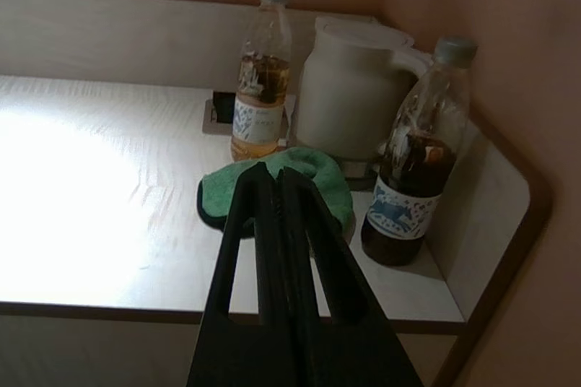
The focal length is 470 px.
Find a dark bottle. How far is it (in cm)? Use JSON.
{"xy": [424, 143], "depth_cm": 41.7}
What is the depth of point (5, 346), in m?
0.45
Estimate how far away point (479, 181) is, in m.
0.42
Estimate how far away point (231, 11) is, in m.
0.75
